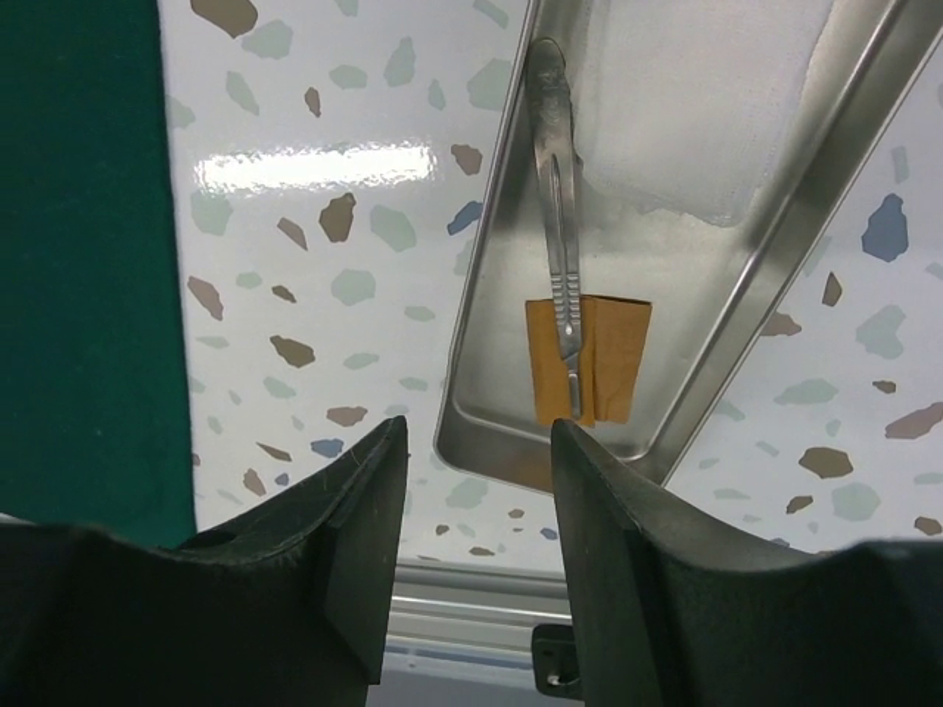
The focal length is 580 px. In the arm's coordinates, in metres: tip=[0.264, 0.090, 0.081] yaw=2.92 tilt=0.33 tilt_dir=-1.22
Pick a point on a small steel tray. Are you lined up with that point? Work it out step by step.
Small steel tray: pixel (712, 280)
Where the gripper would land: (517, 298)
Error right in the image ≈ 0.065 m
Error up in the image ≈ 0.014 m
Image right, in the arm's axes = (cos(yaw), sin(yaw)) = (cos(2.92), sin(2.92)) = (-0.976, 0.220)
Image up, in the arm's axes = (-sin(yaw), cos(yaw)) = (-0.220, -0.976)
Move = error right × image right + error up × image up = 0.065 × (-0.976, 0.220) + 0.014 × (-0.220, -0.976) = (-0.067, 0.001) m
Target = tip + move = (0.264, 0.090) + (-0.067, 0.001) = (0.197, 0.091) m
Length of the move = √((-0.067)² + 0.001²) = 0.067 m
Lined up (within 0.02 m)? 0.067 ≥ 0.02, so no
